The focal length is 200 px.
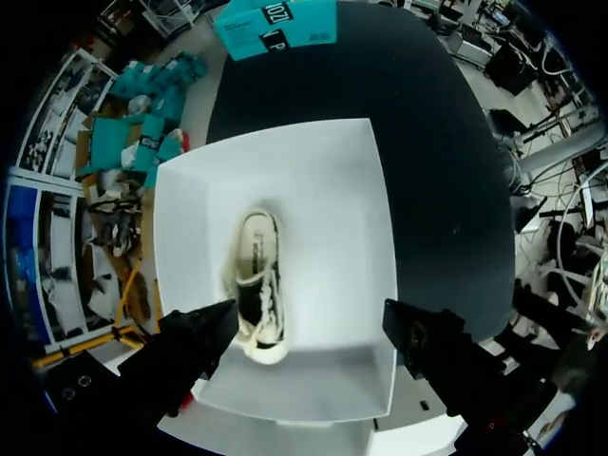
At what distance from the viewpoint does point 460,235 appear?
304 millimetres

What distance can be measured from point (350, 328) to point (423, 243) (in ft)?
0.639

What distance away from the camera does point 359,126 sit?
0.206 meters

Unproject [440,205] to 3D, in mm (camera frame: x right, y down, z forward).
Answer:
(240, -51, 312)

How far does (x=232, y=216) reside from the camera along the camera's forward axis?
13.60 inches

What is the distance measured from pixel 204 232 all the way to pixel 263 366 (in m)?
0.278

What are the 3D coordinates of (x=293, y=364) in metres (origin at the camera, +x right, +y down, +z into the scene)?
(-0.031, 0.245, 0.319)

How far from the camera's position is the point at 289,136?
8.65 inches

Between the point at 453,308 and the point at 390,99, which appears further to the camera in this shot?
the point at 390,99

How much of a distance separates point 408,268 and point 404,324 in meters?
0.267

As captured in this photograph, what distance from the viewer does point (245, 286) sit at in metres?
0.268

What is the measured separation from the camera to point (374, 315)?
299 millimetres

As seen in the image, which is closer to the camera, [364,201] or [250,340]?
[250,340]

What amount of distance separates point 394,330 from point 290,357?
1.016 ft

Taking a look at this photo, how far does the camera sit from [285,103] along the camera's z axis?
352 mm

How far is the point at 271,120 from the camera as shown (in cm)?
35.3

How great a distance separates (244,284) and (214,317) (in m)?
0.197

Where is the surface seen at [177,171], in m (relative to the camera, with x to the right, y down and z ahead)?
(-0.211, -0.099, 0.258)

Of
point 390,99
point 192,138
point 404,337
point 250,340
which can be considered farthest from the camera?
point 192,138

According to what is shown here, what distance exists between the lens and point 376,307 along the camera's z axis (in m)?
0.288

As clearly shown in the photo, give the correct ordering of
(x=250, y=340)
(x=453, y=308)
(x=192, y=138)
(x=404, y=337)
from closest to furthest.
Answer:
1. (x=404, y=337)
2. (x=250, y=340)
3. (x=453, y=308)
4. (x=192, y=138)

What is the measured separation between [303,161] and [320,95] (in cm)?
18.2

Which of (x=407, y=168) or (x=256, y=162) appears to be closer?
(x=256, y=162)
